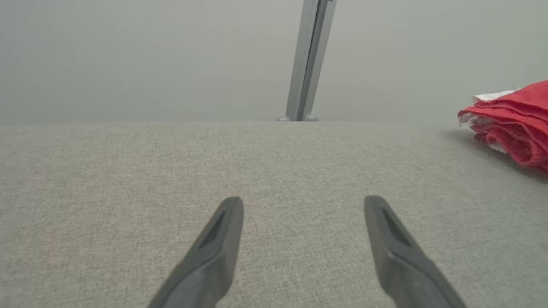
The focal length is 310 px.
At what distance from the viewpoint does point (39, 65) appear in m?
0.502

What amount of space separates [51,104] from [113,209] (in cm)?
44.8

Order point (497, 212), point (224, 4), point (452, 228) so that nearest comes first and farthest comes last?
point (452, 228) < point (497, 212) < point (224, 4)

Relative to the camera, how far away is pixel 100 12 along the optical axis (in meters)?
0.493

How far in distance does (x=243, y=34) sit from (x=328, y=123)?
28.6 centimetres

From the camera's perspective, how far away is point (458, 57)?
2.406ft

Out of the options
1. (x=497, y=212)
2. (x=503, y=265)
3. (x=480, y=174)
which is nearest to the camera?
(x=503, y=265)

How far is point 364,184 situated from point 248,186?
0.305ft

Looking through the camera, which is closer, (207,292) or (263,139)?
(207,292)

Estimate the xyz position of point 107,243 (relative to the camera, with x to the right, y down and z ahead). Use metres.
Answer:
(-0.086, 0.047, 0.163)

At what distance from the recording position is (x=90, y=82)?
0.535 m

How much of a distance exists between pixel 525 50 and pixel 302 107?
2.170 ft

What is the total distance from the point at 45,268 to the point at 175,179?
90mm

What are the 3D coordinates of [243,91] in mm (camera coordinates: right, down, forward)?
(-58, -120, 620)

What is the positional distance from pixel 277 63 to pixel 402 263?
0.579 m

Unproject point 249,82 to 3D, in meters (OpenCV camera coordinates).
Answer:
(-0.045, -0.137, 0.615)

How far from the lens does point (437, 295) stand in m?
0.060

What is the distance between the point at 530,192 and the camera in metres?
0.269

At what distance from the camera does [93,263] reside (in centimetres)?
15.2

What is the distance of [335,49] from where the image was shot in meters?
0.641

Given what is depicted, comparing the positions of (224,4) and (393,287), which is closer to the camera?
(393,287)

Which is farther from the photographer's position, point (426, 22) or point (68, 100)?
point (426, 22)

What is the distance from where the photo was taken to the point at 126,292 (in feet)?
0.457
